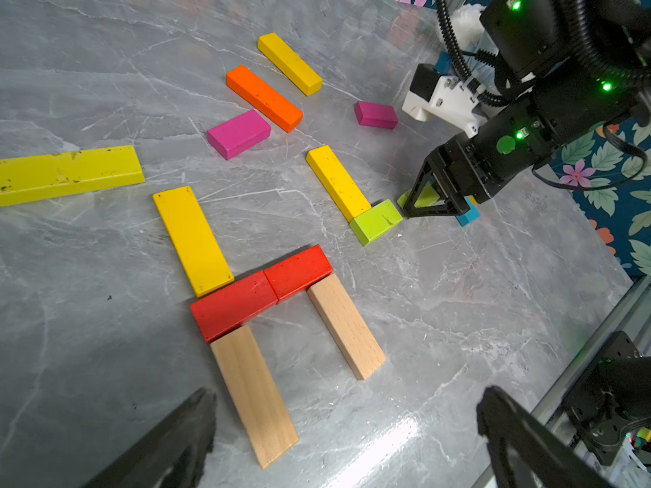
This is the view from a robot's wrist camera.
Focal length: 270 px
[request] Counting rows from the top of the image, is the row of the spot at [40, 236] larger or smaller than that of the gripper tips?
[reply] Smaller.
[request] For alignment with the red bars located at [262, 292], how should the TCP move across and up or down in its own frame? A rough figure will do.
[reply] 3 in to the left and 2 in down.
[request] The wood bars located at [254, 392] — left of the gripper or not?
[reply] Yep.
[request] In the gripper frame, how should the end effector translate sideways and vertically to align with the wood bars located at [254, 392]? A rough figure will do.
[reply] 3 in to the left and 4 in down.
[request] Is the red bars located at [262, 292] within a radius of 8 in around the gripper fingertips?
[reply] Yep.
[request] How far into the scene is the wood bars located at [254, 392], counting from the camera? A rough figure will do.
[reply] 8 in.
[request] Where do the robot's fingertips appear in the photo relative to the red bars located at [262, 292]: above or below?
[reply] Below.
